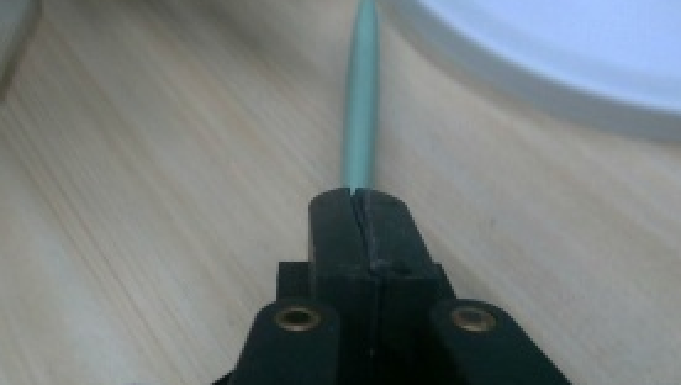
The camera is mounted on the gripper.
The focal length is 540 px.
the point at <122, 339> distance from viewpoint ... 13.1 cm
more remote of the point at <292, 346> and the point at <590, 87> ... the point at <590, 87>
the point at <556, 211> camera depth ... 14.0 cm
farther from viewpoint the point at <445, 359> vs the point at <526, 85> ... the point at <526, 85>
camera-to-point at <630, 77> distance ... 14.3 cm
